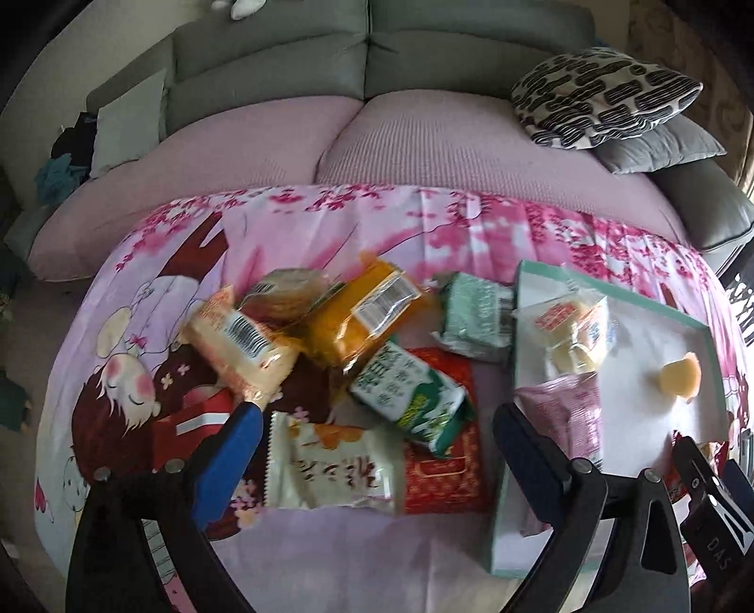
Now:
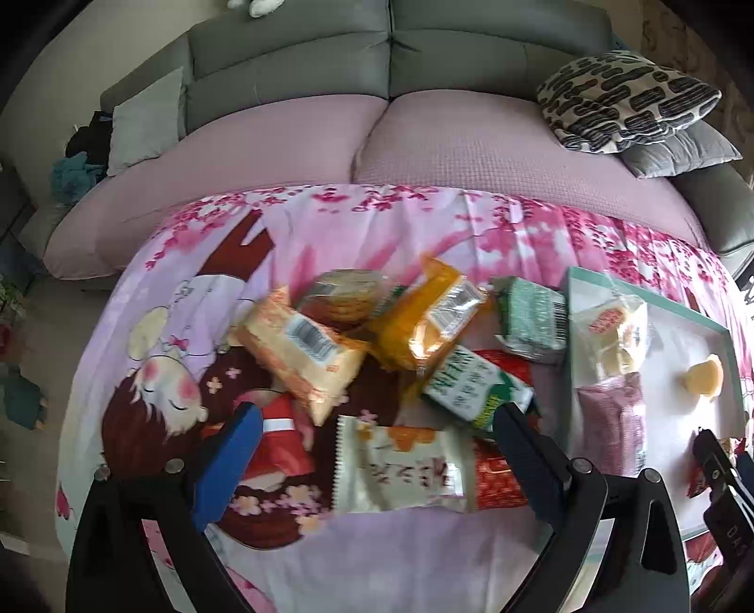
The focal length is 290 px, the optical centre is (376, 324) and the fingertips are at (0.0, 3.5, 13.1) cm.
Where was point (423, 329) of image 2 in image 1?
[346, 326]
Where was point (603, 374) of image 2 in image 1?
[553, 374]
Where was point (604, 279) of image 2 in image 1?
[560, 272]
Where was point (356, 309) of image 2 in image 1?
[291, 306]
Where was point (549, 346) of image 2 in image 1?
[490, 343]
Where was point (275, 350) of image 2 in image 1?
[214, 347]
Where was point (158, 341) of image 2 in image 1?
[121, 340]
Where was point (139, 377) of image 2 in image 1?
[104, 374]
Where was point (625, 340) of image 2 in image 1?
[579, 337]
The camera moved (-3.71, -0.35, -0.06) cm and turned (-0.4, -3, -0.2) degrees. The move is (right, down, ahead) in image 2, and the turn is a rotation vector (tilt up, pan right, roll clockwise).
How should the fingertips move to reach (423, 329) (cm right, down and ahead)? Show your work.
Same point in image 1: (346, 326)
Lens distortion: small
With the camera's turn undone = (346, 326) rotated by (0.4, 3, 0.2) degrees = (361, 324)
Disparity in x = 361 - 423 = -62 px
Pixels from centre = 361 - 376 = -15 px
Depth = (focal length * move right - pixels from centre * move ahead) / disparity = (290 * (-3.71) - (-15) * (-0.06)) / (-62) = (-1075.9 - 0.9) / (-62) = -1076.8 / (-62) = 17.4 cm
Right of the camera = (x - centre x) * depth / focal length = (423 - 376) * 17.4 / 290 = 2.8 cm
Down from the camera = (y - centre y) * depth / focal length = (329 - 324) * 17.4 / 290 = 0.3 cm
Offset = (right, down, depth) - fingertips = (2.8, 0.3, 17.4) - (0.0, 3.5, 13.1) = (2.8, -3.2, 4.3) cm
Between the fingers? no
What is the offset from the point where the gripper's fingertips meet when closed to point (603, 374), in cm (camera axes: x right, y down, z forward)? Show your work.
Same point in image 1: (553, 374)
Lens distortion: too large to triangulate
Estimated depth ≈ 15.5 cm
Right of the camera ≈ 16.0 cm
Down from the camera ≈ 3.5 cm
Offset = (right, down, depth) - fingertips = (16.0, 3.5, 15.5) - (0.0, 3.5, 13.1) = (16.0, 0.0, 2.4) cm
Between the fingers? no
